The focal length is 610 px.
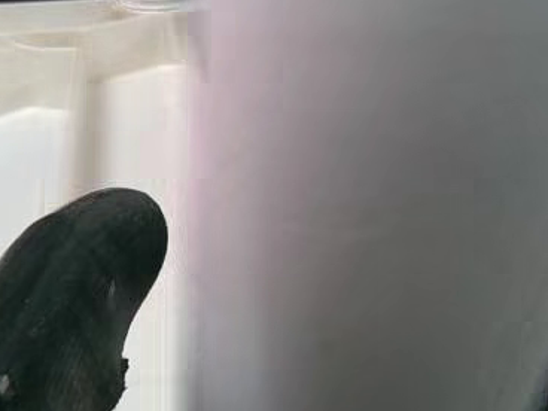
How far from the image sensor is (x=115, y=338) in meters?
0.07

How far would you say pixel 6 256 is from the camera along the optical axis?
7.1cm

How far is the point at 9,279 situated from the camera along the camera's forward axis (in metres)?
0.07

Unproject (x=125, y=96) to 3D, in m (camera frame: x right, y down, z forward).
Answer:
(-0.069, -0.051, 0.280)

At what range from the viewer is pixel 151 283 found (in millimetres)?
84

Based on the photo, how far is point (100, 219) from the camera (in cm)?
7.9

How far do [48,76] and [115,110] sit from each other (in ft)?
0.17

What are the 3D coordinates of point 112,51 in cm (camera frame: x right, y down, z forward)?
(-8.5, -8.2, 31.5)

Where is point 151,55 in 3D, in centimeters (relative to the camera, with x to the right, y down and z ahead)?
(-6.5, -8.0, 31.7)

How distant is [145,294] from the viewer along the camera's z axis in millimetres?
83

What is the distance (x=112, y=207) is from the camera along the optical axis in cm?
8.2

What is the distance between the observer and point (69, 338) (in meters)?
0.07

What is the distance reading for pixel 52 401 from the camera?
6.3cm
